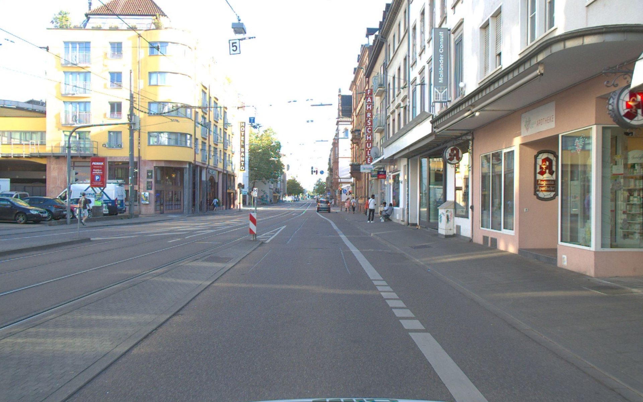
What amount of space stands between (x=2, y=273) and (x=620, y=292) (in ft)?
39.5

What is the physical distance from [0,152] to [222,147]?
2689cm

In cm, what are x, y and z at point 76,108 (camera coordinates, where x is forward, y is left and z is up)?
(5194, 2403, 816)

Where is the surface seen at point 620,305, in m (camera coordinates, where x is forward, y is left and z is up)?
(7.47, -4.06, -1.41)

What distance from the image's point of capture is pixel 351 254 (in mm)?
15382

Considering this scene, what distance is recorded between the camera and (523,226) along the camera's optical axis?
1379 cm

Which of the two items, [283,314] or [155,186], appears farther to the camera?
[155,186]

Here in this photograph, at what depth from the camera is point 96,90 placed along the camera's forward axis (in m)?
51.9

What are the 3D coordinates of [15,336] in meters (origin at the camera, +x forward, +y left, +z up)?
(5.67, 3.26, -1.39)

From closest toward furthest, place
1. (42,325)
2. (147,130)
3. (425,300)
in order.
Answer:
1. (42,325)
2. (425,300)
3. (147,130)

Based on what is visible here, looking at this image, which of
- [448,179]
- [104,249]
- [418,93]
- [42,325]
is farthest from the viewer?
[418,93]

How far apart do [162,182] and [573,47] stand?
5168cm

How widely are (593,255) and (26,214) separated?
30.2 meters

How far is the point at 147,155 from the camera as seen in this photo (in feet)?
170

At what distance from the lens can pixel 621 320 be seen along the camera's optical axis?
6.67 meters

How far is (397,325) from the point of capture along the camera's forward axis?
6.69 m

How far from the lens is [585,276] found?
32.7 ft

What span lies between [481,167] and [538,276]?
7375 millimetres

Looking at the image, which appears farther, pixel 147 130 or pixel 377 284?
pixel 147 130

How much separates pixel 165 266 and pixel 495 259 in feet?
25.7

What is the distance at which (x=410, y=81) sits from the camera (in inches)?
1193

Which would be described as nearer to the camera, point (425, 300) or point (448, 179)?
point (425, 300)

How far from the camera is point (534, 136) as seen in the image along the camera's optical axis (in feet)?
42.2
